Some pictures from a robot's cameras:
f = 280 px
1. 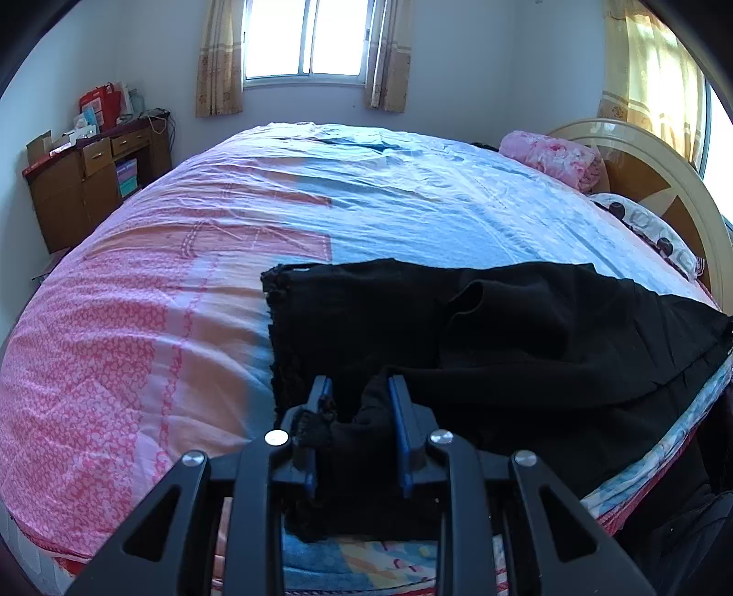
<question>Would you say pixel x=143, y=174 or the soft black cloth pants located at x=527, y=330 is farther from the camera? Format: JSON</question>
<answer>{"result": "pixel x=143, y=174"}</answer>
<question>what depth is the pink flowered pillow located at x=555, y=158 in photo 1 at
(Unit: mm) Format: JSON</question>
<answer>{"result_mm": 970}</answer>
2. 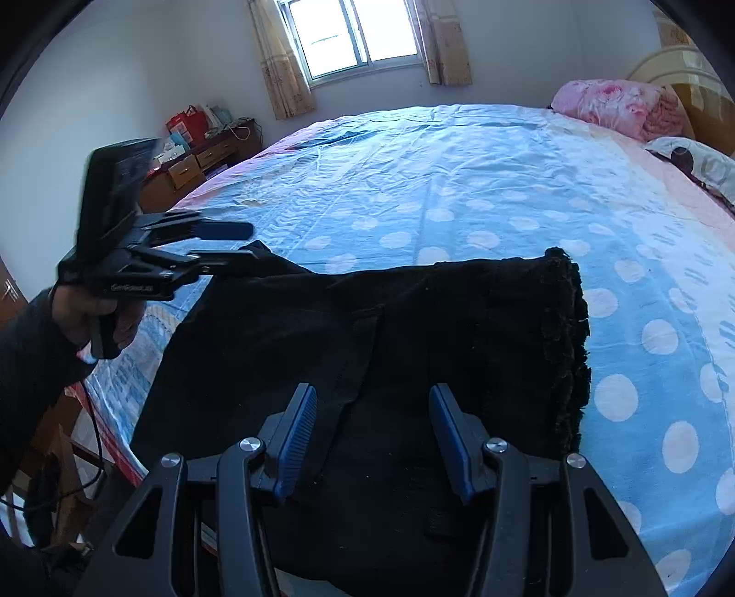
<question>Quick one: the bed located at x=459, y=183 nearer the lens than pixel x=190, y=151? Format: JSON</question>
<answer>{"result": true}</answer>
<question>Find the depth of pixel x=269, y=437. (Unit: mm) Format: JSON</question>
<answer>{"result_mm": 82}</answer>
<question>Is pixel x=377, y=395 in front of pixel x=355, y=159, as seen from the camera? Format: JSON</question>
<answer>{"result": true}</answer>
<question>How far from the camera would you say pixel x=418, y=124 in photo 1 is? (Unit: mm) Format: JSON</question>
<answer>{"result_mm": 1856}</answer>
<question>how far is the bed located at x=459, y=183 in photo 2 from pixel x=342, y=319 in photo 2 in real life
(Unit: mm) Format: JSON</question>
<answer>{"result_mm": 274}</answer>
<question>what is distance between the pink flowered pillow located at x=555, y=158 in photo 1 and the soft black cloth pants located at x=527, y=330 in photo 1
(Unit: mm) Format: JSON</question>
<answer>{"result_mm": 1421}</answer>
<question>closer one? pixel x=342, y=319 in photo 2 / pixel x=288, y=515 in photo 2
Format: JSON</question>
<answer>{"result": "pixel x=288, y=515 in photo 2"}</answer>
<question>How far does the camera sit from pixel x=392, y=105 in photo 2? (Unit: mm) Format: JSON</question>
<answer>{"result_mm": 1732}</answer>
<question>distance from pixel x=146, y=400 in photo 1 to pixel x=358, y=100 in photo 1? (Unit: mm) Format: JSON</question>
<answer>{"result_mm": 2312}</answer>
